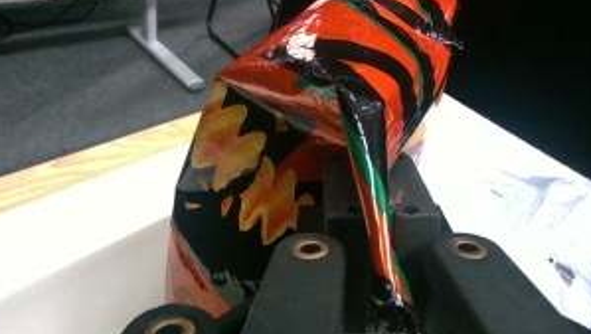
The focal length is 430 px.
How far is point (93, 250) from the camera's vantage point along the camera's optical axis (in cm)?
32.6

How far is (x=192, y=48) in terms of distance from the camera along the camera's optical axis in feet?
6.134

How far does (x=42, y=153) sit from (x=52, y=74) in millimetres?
426

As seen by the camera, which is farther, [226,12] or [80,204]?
[226,12]

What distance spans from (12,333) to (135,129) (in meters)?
1.209

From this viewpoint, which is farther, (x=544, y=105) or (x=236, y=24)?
(x=236, y=24)

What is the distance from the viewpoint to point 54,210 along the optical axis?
1.148 feet

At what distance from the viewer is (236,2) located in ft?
7.650

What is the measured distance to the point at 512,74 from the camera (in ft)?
3.722

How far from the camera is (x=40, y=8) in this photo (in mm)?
1876

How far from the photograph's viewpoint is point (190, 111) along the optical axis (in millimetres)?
1530

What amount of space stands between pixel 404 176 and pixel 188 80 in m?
1.610

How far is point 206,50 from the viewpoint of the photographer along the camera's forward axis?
1.873 meters

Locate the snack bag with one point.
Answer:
(321,119)

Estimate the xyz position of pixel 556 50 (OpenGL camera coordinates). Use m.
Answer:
(0.662, 0.296, -1.041)

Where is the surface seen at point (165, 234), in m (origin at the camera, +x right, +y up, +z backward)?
(-0.103, -0.054, -0.349)

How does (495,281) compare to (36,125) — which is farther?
(36,125)

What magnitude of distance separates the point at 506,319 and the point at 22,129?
151.8 centimetres
